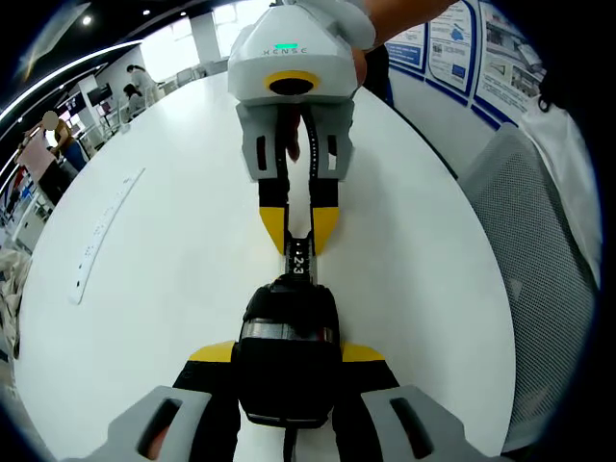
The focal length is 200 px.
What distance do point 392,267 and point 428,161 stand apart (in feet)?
0.784

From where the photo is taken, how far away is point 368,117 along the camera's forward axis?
371mm

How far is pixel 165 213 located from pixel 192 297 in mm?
142

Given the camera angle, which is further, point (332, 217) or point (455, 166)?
point (455, 166)

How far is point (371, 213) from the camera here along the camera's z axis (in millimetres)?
215

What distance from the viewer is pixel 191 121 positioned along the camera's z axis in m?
0.446

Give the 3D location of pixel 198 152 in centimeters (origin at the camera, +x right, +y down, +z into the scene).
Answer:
(-17.9, -17.2, 32.3)

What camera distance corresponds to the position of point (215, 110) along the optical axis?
476mm

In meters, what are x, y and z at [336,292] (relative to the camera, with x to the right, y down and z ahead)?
(0.036, 0.041, 0.169)

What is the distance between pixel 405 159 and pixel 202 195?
1.032ft

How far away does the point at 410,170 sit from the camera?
258 mm

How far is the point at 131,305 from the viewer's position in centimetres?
16.7

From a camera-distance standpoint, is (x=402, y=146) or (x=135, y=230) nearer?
(x=135, y=230)

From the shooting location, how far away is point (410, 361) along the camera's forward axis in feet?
0.423

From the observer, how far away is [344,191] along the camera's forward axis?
0.773ft

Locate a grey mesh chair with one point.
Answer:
(539,289)

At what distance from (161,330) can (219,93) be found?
856 mm

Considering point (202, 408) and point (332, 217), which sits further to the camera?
point (332, 217)
